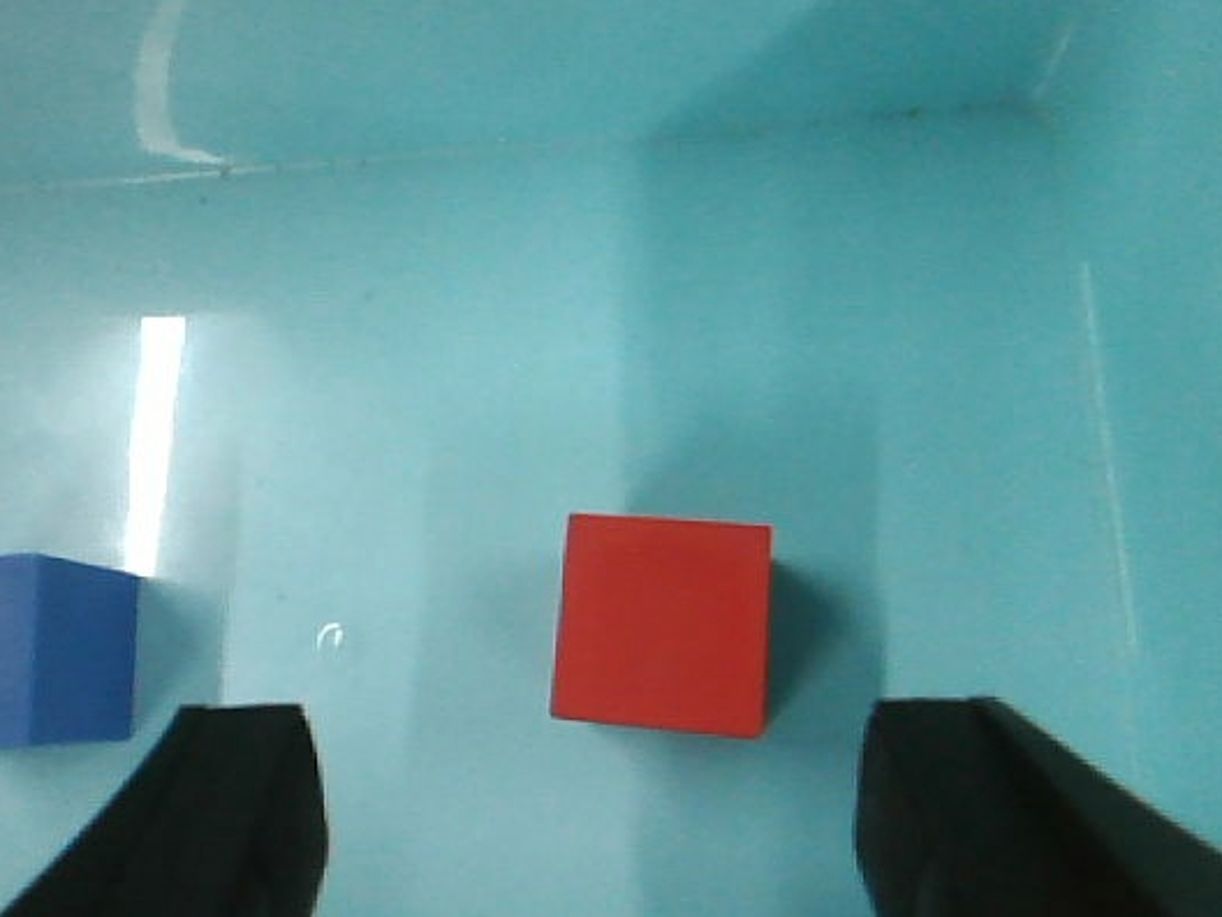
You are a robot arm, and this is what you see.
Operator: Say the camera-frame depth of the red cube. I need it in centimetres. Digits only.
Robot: 19.2
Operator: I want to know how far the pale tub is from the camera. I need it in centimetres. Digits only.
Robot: 23.7
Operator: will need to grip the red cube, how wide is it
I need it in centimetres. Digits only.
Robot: 3.5
